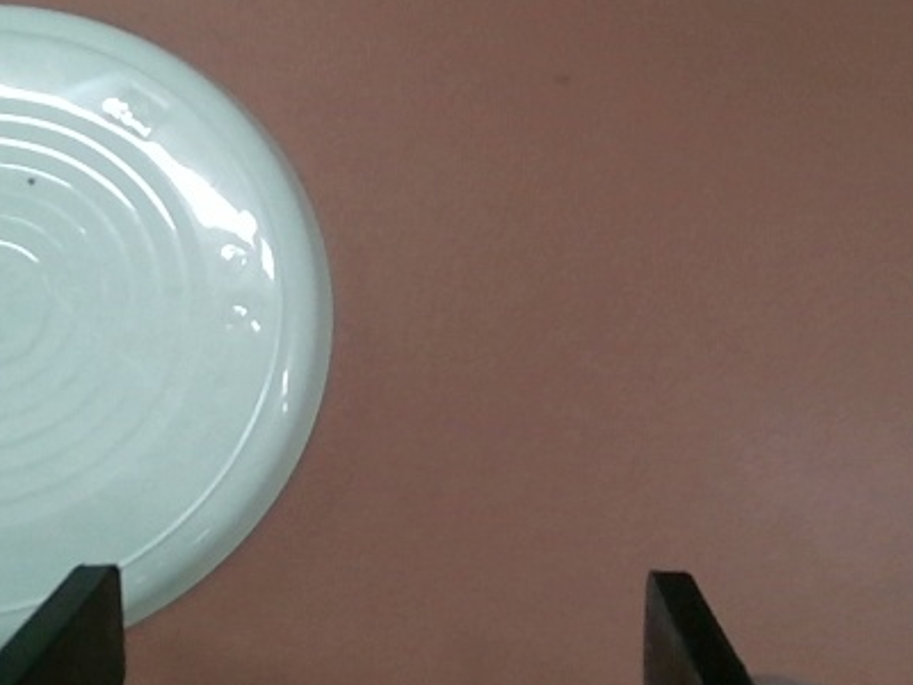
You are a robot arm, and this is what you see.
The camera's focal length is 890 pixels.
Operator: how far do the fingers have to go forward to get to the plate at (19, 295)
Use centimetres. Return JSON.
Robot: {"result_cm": 7.0}
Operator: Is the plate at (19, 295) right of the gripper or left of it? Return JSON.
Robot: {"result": "left"}
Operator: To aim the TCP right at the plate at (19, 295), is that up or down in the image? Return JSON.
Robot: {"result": "up"}
